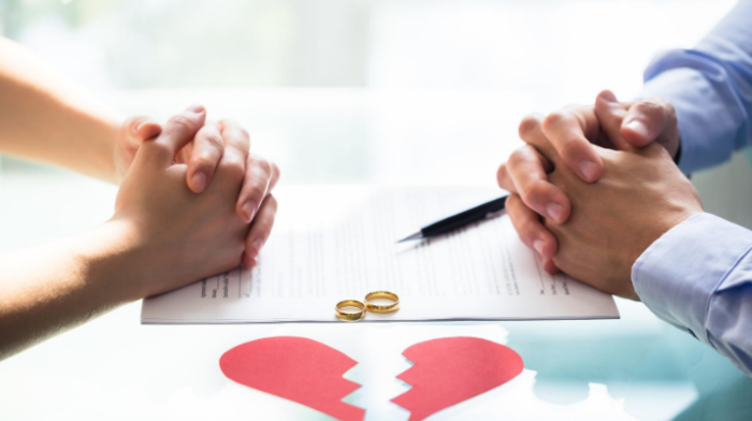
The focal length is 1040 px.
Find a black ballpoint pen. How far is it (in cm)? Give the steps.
Position in the image: (459, 220)
Edge pixels: (398, 242), (506, 201)
Size in pixels = √((506 − 398)² + (242 − 201)²) = 116 px
Physical size ≈ 8.0 cm
Depth = focal length × physical size ÷ size in pixels = 1040 × 8.0 ÷ 116 = 71.7 cm
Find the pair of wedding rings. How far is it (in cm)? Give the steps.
Position in the image: (366, 306)
Edge pixels: (335, 313), (399, 299)
Size in pixels = √((399 − 335)² + (313 − 299)²) = 66 px
Physical size ≈ 3.9 cm
Depth = focal length × physical size ÷ size in pixels = 1040 × 3.9 ÷ 66 = 61.5 cm
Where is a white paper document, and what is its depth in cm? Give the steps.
Position in the image: (371, 261)
Edge pixels: (145, 300), (609, 296)
Size in pixels = √((609 − 145)² + (300 − 296)²) = 464 px
Physical size ≈ 29.7 cm
Depth = focal length × physical size ÷ size in pixels = 1040 × 29.7 ÷ 464 = 66.6 cm
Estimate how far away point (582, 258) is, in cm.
65.8
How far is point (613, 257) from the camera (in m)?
0.648
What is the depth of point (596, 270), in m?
0.652
